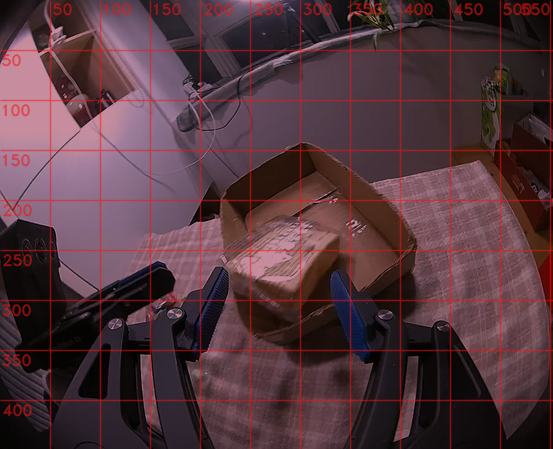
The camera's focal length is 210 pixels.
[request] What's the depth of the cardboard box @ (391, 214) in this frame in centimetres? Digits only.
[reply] 18.1
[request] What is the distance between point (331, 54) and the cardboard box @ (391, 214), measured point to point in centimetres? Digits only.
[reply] 50.6
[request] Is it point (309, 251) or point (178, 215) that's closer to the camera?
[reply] point (309, 251)
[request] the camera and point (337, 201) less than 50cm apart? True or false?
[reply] true
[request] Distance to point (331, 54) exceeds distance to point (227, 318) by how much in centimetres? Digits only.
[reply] 18.2
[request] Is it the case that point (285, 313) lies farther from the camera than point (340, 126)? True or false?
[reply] false
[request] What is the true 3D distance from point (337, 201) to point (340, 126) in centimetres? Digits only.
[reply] 41.4
